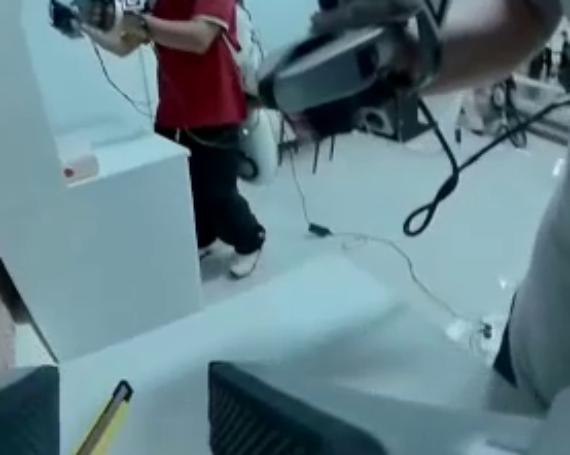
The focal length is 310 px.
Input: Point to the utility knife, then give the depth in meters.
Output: (x=89, y=441), 0.2 m
